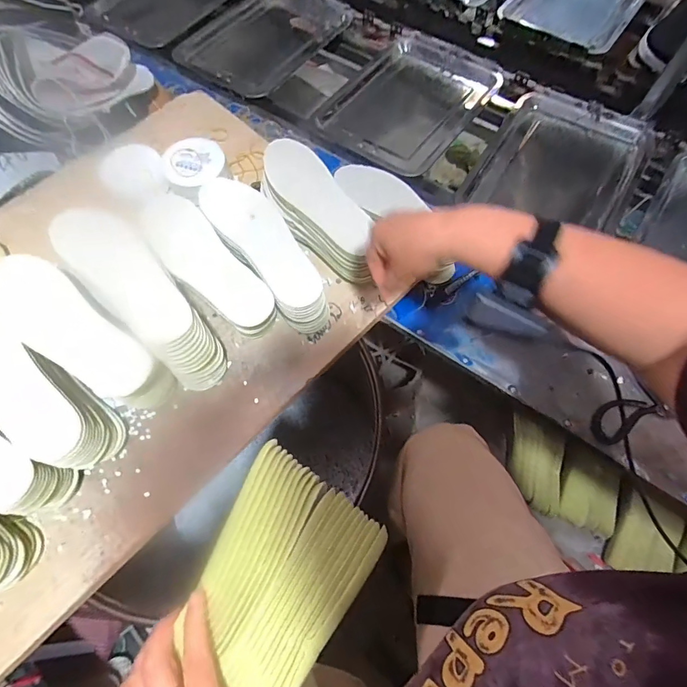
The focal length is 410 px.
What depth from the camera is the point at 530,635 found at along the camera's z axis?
0.820ft

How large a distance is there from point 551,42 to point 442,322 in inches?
30.24

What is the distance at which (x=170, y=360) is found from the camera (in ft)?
1.649

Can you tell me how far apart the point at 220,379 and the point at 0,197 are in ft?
1.698

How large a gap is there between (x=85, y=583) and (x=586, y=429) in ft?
2.315

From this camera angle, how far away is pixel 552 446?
1.074 meters

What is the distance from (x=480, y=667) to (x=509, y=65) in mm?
1251

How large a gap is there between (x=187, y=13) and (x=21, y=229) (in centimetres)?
80.3

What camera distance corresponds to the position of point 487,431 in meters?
1.147

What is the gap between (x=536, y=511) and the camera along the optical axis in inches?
42.26

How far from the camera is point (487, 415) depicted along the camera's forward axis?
1.140 meters

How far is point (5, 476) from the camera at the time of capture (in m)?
0.462

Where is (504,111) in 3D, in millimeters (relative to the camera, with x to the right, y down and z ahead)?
(356, -505, 898)

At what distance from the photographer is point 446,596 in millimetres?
512

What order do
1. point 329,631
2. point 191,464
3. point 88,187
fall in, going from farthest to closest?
1. point 88,187
2. point 191,464
3. point 329,631

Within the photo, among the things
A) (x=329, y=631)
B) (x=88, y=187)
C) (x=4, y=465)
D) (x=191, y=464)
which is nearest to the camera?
(x=329, y=631)

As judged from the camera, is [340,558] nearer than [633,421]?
Yes

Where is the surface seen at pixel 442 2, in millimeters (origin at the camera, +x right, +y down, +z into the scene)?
(252, -846, 1040)

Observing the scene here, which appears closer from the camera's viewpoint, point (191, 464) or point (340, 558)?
point (340, 558)

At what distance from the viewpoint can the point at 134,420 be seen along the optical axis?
1.930 ft

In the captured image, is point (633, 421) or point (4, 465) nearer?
point (4, 465)

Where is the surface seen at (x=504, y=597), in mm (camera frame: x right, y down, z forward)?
(118, 186, 289)

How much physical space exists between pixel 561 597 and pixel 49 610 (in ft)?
1.871
